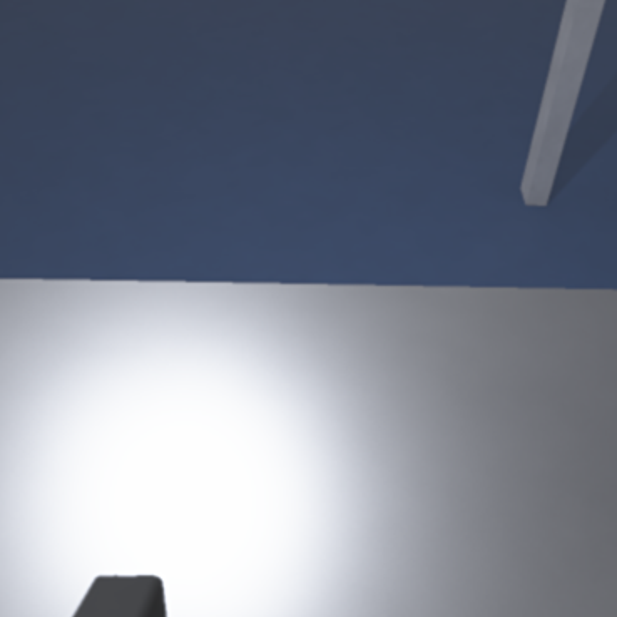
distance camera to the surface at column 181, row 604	14 centimetres
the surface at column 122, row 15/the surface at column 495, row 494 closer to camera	The surface at column 495, row 494
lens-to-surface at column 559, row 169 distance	142 centimetres
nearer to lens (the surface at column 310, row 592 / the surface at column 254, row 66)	The surface at column 310, row 592
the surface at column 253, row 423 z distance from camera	17 centimetres
